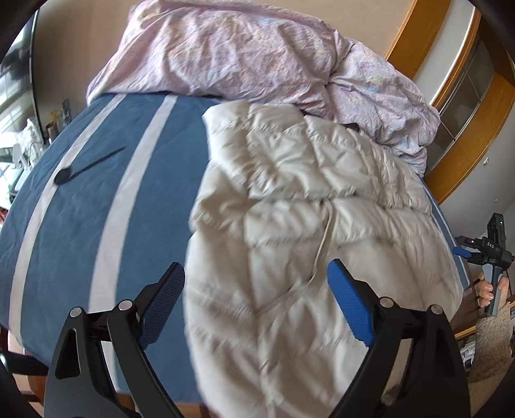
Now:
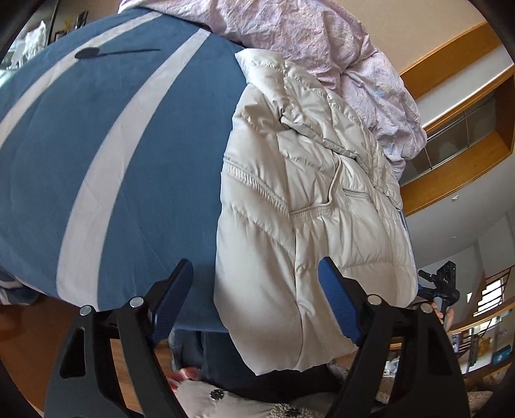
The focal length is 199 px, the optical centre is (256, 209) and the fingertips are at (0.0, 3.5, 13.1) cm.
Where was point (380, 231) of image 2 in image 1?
[396, 271]
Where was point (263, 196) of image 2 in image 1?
[219, 310]
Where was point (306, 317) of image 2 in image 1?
[273, 405]
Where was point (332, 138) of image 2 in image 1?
[317, 186]
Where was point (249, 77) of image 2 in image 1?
[210, 151]
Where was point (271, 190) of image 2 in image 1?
[227, 301]
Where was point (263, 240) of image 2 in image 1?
[220, 354]
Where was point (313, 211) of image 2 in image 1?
[289, 298]
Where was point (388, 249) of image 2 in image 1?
[409, 284]
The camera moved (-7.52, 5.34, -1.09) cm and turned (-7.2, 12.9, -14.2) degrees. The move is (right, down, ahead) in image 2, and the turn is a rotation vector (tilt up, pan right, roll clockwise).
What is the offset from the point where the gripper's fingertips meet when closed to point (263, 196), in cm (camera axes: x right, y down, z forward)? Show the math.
Match in image 1: (219, 310)
Lens distortion: large, but it has little effect on this depth
Without the rotation = (219, 310) rotated by (7.2, -12.9, 14.2) degrees = (151, 269)
Shift in x = 151 - 263 = -112 px
Pixels from centre = 151 - 256 = -105 px
Depth = (focal length · move right - pixels from centre · move ahead) / shift = (199 · (-7.52) - (-105) · (-1.09)) / (-112) = (-1496.48 - 114.45) / (-112) = -1610.93 / (-112) = 14.4 cm
Right of the camera = (x - centre x) · depth / focal length = (263 - 256) · 14.4 / 199 = 0.5 cm
Down from the camera = (y - centre y) · depth / focal length = (196 - 209) · 14.4 / 199 = -0.9 cm
From the fingertips = (right, down, depth) - fingertips = (0.5, -0.9, 14.4) - (0.0, 3.5, 13.1) = (0.5, -4.4, 1.3) cm
Between the fingers? no
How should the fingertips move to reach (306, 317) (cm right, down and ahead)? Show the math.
Match in image 1: (273, 405)
Lens distortion: too large to triangulate
Depth by eye ≈ 11.3 cm
Right of the camera ≈ 3.2 cm
Down from the camera ≈ 7.0 cm
From the fingertips = (right, down, depth) - fingertips = (3.2, 7.0, 11.3) - (0.0, 3.5, 13.1) = (3.2, 3.5, -1.8) cm
Between the fingers? no
